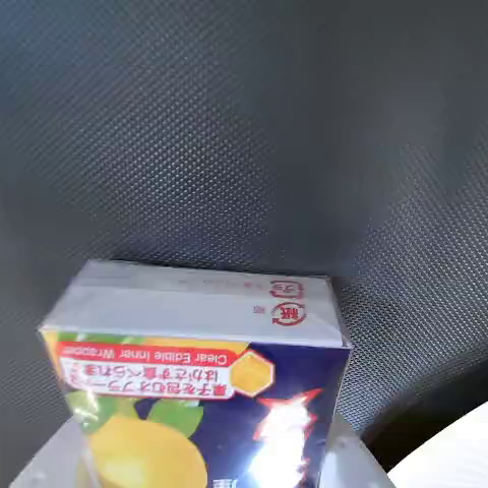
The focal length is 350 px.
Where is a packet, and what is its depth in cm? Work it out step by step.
Position in the image: (199, 375)
Edges: (57, 374), (341, 374)
Apparent size = 341 - 57 = 284 px
Actual size ≈ 3.8 cm
Distance = focal length × actual size / apparent size = 350 × 3.8 / 284 = 4.7 cm
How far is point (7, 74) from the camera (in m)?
0.050
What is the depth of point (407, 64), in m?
0.047
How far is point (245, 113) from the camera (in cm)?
5.1
